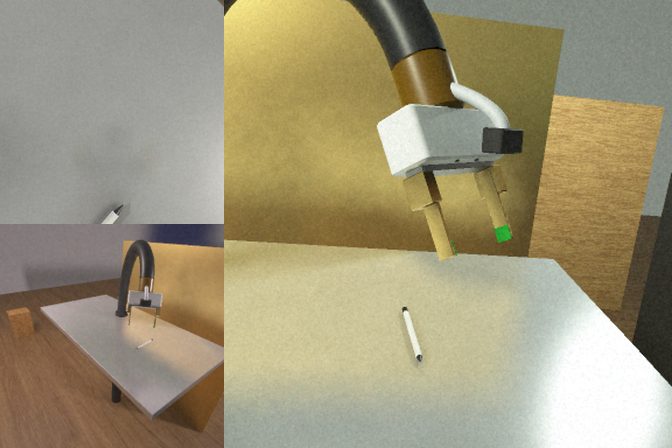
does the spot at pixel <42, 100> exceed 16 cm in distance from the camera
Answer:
Yes
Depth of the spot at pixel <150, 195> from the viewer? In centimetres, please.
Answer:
24.3 cm
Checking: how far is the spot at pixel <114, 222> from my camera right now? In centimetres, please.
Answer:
24.1 cm
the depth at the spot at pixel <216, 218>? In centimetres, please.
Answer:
24.0 cm
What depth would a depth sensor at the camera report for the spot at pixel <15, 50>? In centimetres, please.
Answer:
25.8 cm
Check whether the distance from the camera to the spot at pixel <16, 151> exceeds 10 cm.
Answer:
Yes
